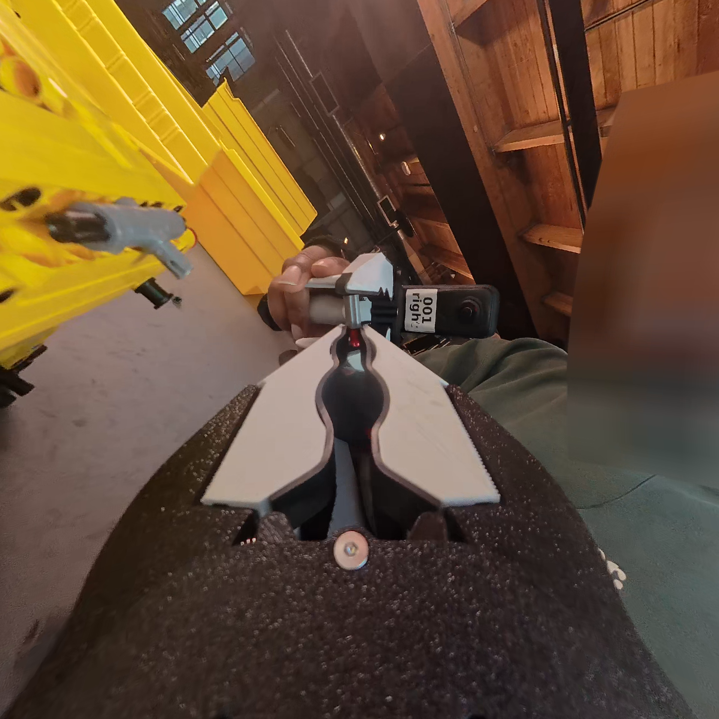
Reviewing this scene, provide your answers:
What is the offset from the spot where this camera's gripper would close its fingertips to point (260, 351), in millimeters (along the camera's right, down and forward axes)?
(-116, 5, 201)

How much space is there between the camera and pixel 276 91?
4204 mm

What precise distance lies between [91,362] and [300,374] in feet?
0.42

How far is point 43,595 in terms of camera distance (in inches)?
3.59

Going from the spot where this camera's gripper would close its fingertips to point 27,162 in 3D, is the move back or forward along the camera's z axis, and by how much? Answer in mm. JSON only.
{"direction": "back", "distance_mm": 113}

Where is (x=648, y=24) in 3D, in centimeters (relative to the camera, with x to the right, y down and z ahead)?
(193.4, -224.0, 201.7)

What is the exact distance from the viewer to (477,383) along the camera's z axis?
1.271ft

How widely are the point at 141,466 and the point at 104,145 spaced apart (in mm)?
133

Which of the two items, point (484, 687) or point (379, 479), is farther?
point (379, 479)

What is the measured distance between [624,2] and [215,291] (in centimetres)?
350.1

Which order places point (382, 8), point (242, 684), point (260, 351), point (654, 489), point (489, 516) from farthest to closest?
1. point (382, 8)
2. point (260, 351)
3. point (654, 489)
4. point (489, 516)
5. point (242, 684)

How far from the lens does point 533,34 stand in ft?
8.61

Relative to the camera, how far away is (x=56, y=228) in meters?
0.04

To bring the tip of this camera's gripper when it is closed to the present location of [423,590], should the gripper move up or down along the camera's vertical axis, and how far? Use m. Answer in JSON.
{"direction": "down", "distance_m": 0.051}

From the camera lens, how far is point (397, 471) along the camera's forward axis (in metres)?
0.07

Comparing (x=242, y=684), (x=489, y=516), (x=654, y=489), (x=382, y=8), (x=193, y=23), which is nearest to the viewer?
(x=242, y=684)

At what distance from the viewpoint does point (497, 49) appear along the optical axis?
9.813ft

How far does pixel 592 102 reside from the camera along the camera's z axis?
7.412 ft

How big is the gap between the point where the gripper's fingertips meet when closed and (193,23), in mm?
5541

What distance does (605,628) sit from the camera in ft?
0.15

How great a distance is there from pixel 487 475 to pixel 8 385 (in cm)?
15.7

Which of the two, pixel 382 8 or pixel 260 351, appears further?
pixel 382 8

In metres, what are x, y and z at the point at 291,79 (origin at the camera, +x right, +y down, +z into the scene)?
(-0.928, -3.826, 4.118)

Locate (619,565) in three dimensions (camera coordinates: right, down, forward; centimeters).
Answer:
(18.3, 14.5, 21.2)

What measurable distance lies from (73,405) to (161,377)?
2.22 inches

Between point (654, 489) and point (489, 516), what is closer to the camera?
point (489, 516)

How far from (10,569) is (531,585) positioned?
139mm
